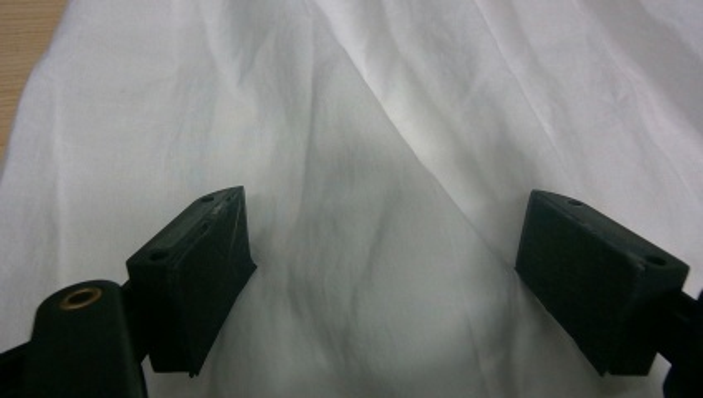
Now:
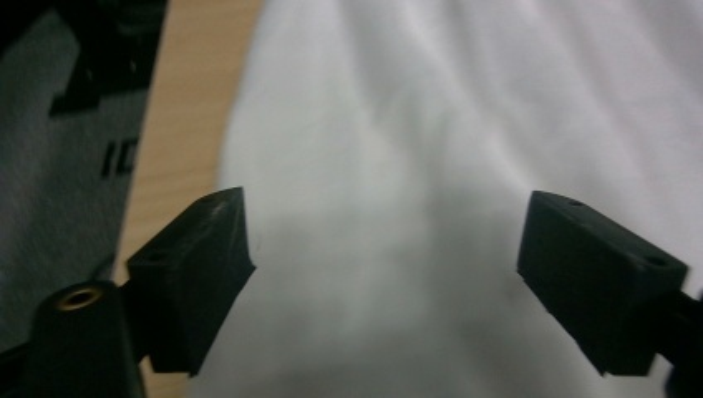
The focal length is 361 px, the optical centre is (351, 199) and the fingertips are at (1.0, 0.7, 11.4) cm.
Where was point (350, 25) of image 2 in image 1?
out of view
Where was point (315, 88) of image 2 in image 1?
[174, 33]
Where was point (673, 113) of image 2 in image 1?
[587, 59]
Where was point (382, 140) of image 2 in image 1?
[253, 96]
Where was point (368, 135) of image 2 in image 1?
[238, 90]
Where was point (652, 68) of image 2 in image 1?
[565, 9]
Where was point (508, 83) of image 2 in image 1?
[409, 26]
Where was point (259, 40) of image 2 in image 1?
out of view
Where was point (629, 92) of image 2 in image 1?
[539, 35]
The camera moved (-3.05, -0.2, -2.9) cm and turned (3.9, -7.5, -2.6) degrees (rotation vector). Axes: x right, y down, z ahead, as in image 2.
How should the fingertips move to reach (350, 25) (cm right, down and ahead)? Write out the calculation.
In image 1: out of view, so can't triangulate
Estimated depth ≈ 21.0 cm
Right of the camera = (x − centre x) × depth ÷ focal length = (350 − 351) × 21.0 ÷ 361 = -0.1 cm
Down from the camera = (y − centre y) × depth ÷ focal length = (25 − 199) × 21.0 ÷ 361 = -10.1 cm
Offset = (right, down, depth) − fingertips = (-0.1, -10.1, 21.0) − (1.0, 0.7, 11.4) = (-1.1, -10.8, 9.6) cm
Would closing now pinch that exact spot? no
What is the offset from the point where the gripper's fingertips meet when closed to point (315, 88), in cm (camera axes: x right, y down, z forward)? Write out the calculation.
In image 1: (174, 33)
Lens distortion: small
Corrected for the turn = (174, 33) rotated by (-3.9, 7.5, 2.6) degrees = (240, 63)
Parallax in x = 240 − 315 = -75 px
Pixels from centre = 240 − 351 = -111 px
Depth = (focal length × move right − pixels from centre × move ahead) ÷ parallax = (361 × (-3.05) − (-111) × (-2.9)) ÷ (-75) = (-1101.05 − 321.9) ÷ (-75) = -1422.95 ÷ (-75) = 19.0 cm
Right of the camera = (x − centre x) × depth ÷ focal length = (315 − 351) × 19.0 ÷ 361 = -1.9 cm
Down from the camera = (y − centre y) × depth ÷ focal length = (88 − 199) × 19.0 ÷ 361 = -5.8 cm
Offset = (right, down, depth) − fingertips = (-1.9, -5.8, 19.0) − (1.0, 0.7, 11.4) = (-2.9, -6.5, 7.6) cm
Would closing now pinch that exact spot? no
